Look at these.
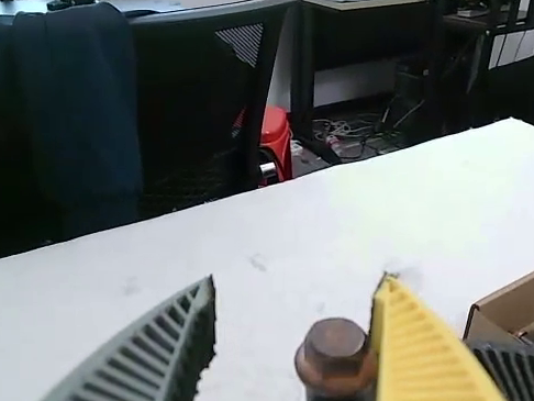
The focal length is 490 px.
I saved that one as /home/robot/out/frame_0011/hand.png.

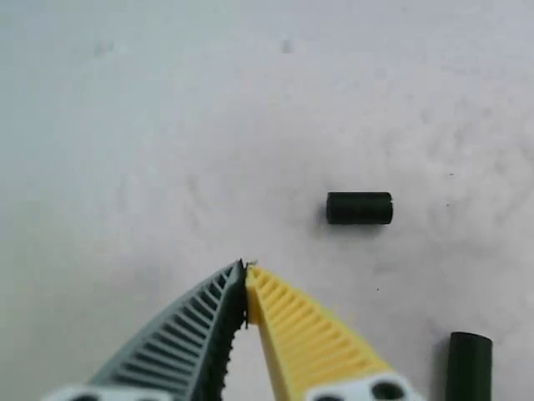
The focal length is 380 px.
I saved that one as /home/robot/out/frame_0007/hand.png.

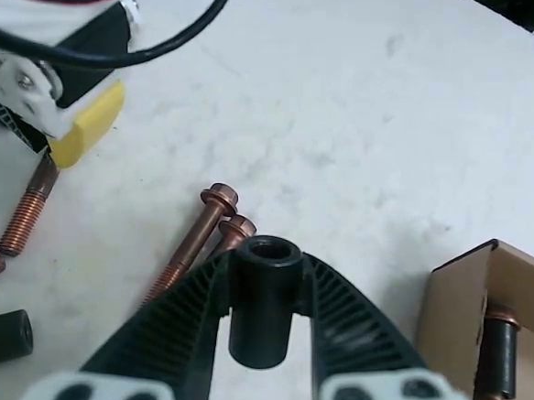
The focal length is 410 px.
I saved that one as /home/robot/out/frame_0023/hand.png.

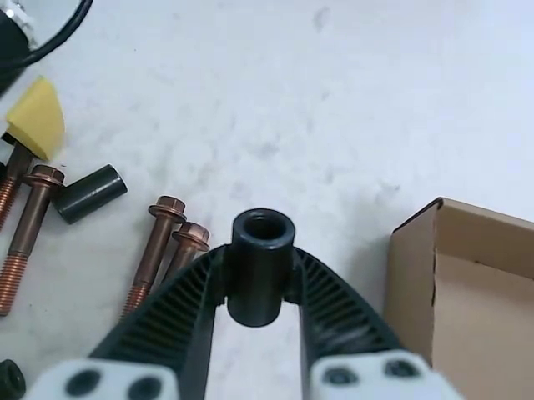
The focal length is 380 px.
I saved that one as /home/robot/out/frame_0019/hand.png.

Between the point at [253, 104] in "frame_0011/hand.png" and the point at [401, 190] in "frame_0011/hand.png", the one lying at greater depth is the point at [253, 104] in "frame_0011/hand.png".
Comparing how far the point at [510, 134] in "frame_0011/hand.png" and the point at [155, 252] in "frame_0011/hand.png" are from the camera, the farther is the point at [510, 134] in "frame_0011/hand.png".
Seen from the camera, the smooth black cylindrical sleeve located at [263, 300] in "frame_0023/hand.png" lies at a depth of 12.5 cm.
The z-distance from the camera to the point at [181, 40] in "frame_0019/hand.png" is 26.3 cm.
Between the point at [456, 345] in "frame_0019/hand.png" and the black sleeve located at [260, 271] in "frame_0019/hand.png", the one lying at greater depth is the point at [456, 345] in "frame_0019/hand.png".
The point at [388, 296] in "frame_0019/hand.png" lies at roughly 20.3 cm from the camera.
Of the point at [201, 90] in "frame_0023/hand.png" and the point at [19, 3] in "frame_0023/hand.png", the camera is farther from the point at [201, 90] in "frame_0023/hand.png".
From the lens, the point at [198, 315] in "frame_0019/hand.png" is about 9.8 cm away.
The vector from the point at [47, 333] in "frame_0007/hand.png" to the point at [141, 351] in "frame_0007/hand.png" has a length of 17.7 cm.
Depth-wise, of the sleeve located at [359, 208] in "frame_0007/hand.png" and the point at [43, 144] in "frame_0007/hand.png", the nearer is the sleeve located at [359, 208] in "frame_0007/hand.png".
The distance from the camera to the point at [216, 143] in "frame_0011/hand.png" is 88.0 cm.
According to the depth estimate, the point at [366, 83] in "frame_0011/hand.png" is 288.5 cm from the camera.
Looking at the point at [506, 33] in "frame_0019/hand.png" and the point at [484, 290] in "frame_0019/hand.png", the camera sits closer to the point at [484, 290] in "frame_0019/hand.png".
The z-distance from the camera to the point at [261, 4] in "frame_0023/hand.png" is 30.2 cm.
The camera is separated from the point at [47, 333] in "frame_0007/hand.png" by 22.5 cm.
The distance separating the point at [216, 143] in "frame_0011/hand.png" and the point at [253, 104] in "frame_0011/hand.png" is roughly 9.6 cm.
